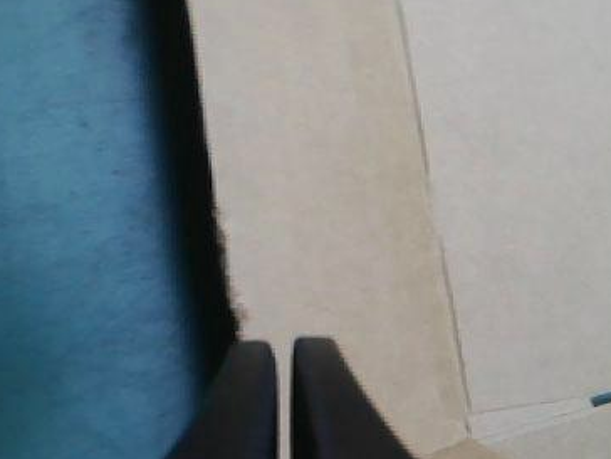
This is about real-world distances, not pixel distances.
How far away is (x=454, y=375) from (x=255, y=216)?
10.1 cm

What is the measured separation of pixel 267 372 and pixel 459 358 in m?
0.23

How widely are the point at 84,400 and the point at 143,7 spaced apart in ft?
0.42

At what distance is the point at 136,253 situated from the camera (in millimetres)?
267

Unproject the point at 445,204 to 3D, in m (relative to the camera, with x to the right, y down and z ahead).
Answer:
(0.054, -0.010, 0.323)

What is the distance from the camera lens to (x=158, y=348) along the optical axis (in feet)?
0.88

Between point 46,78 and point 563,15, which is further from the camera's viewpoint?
point 563,15

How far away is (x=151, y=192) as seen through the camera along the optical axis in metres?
0.27

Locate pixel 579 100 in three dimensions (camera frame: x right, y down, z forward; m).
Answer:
(0.117, -0.055, 0.357)

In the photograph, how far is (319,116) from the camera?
298 millimetres

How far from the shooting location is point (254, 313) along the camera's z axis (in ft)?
0.93

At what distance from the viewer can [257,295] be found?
28.4 cm

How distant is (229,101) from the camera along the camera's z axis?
28.2 cm

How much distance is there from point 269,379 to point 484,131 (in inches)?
9.76

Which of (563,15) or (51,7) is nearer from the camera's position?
(51,7)

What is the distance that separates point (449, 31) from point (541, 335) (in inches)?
5.01

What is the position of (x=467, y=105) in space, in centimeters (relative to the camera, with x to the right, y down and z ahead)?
(6.4, -5.0, 33.0)

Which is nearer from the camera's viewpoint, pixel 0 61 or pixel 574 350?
pixel 0 61

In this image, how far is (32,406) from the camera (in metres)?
0.25

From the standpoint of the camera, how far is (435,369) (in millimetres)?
317
